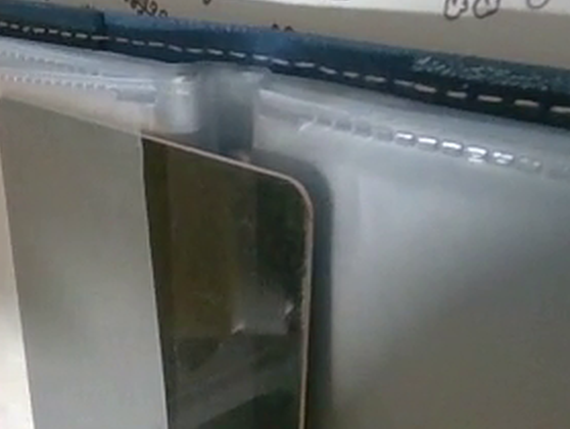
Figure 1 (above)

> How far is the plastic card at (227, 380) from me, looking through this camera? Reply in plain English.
Somewhere near 8.9 cm.
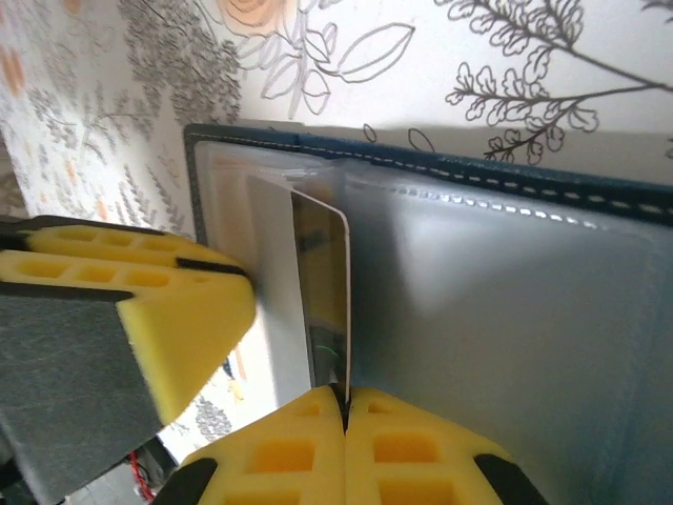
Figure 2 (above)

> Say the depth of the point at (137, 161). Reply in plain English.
The depth is 19.1 cm.
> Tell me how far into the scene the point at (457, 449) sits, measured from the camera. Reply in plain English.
Roughly 6.4 cm from the viewpoint.
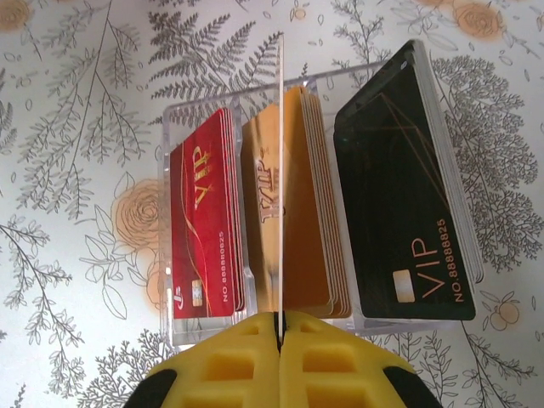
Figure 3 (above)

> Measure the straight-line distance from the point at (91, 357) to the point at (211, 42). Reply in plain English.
Close to 19.4 cm.
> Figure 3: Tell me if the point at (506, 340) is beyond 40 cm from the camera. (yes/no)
no
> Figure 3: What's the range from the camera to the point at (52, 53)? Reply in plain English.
The camera is 21.2 cm from the point at (52, 53).
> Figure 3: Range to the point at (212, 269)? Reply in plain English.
Approximately 13.5 cm.
